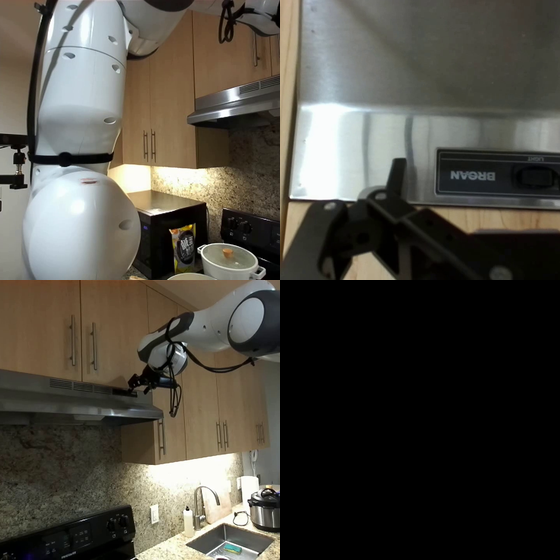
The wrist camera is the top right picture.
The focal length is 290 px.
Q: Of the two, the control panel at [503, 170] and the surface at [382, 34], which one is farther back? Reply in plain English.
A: Of the control panel at [503, 170] and the surface at [382, 34], the one with the larger depth is the control panel at [503, 170].
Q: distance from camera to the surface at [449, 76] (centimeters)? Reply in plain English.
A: In this image, the depth of the surface at [449, 76] is roughly 16.6 centimeters.
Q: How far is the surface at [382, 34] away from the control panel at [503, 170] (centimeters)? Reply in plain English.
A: The distance separating the surface at [382, 34] and the control panel at [503, 170] is roughly 11.2 centimeters.
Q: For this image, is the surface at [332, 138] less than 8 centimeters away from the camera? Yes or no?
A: no
